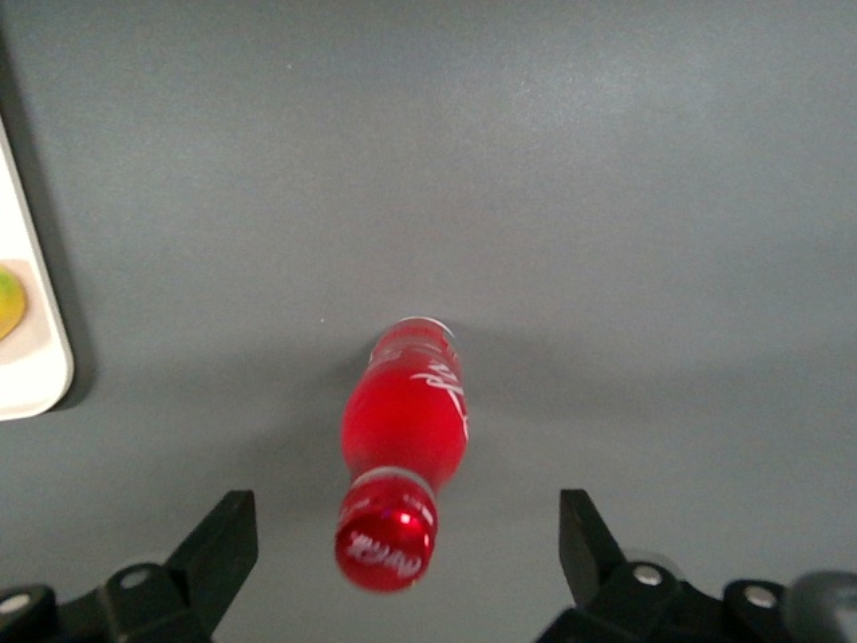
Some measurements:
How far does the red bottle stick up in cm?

I'd say 18.0 cm.

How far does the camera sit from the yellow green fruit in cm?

Roughly 28.3 cm.

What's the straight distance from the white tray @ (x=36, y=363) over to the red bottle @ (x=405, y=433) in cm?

That's roughly 25.9 cm.

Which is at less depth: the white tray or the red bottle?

The red bottle is the nearer one.

